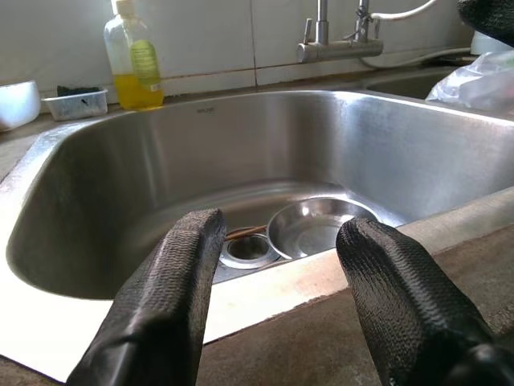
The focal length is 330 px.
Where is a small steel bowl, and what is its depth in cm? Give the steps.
Position in the image: (302, 231)
Edge pixels: (268, 240), (368, 208)
Span in the image = sqrt((368 - 268)^2 + (240 - 208)^2) = 105 px
Physical span: about 17.3 cm
Depth = focal length * physical span / span in the image = 330 * 17.3 / 105 = 54.4 cm
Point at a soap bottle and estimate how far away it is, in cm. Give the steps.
Position in the image: (131, 51)
Edge pixels: (109, 59), (154, 49)
Span in the image = sqrt((154 - 109)^2 + (59 - 49)^2) = 46 px
Physical span: about 6.9 cm
Depth = focal length * physical span / span in the image = 330 * 6.9 / 46 = 49.5 cm
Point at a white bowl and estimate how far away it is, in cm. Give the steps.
Position in the image: (20, 104)
Edge pixels: (20, 83), (20, 125)
Span in the image = 125 - 83 = 42 px
Physical span: about 5.6 cm
Depth = focal length * physical span / span in the image = 330 * 5.6 / 42 = 44.0 cm
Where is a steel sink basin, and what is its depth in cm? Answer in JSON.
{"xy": [370, 140], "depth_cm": 51.8}
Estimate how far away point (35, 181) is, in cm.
26.6
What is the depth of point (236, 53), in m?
0.606
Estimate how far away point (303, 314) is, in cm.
11.5
